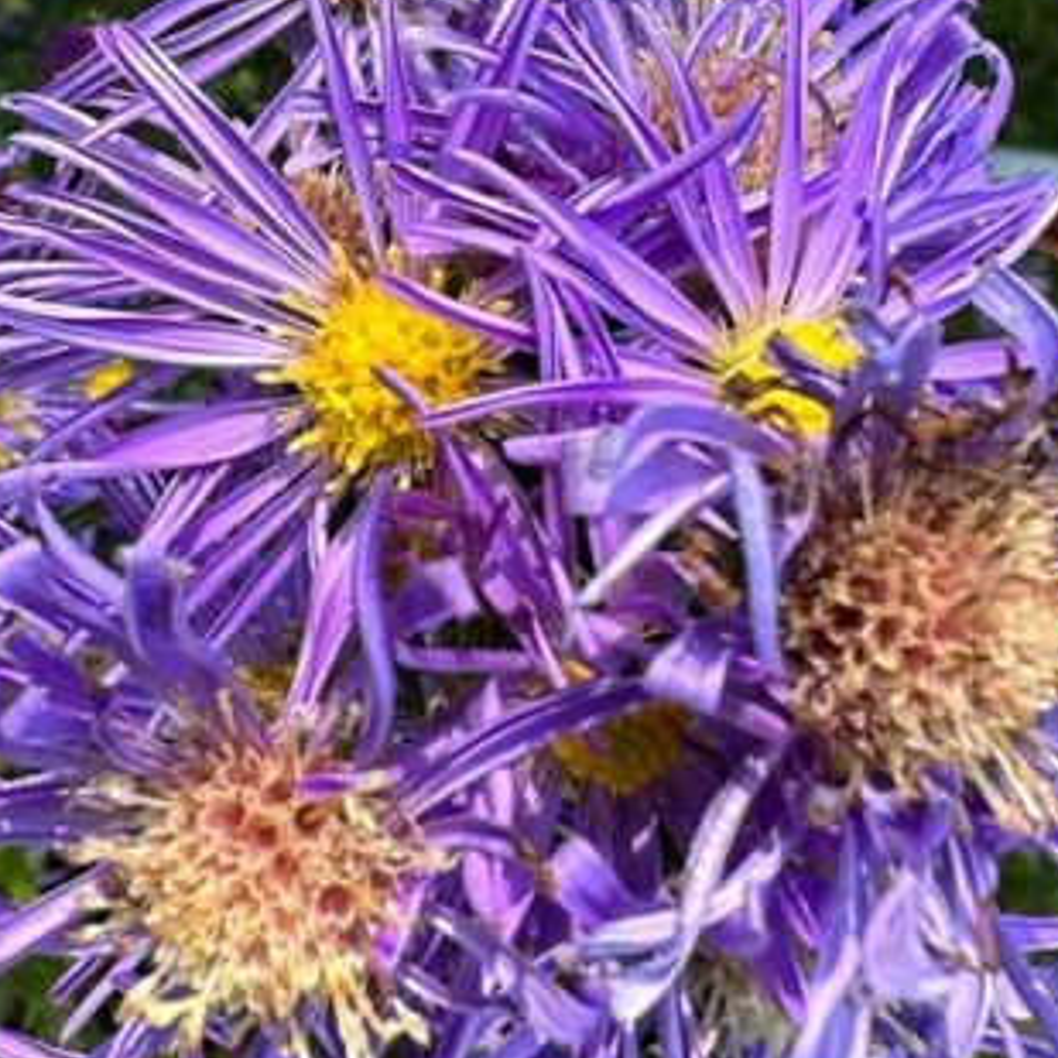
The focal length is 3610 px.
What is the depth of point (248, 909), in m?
0.15
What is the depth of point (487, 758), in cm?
14.3
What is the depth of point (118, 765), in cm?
15.0
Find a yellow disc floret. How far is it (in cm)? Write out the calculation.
Position in the image: (258, 891)
Opposite edges: (114, 778), (416, 1032)
Size in pixels = √((416 - 114)² + (1032 - 778)²) = 395 px
True size ≈ 1.6 cm
Depth = focal length × true size / size in pixels = 3610 × 1.6 / 395 = 14.6 cm
